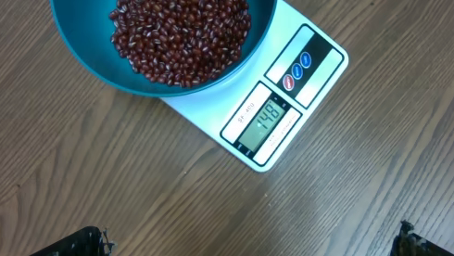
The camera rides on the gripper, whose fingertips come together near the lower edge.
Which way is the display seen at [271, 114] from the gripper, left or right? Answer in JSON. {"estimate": "right"}
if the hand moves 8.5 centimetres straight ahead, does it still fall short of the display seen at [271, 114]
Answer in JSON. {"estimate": true}
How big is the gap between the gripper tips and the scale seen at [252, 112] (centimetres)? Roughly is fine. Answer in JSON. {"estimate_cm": 21}
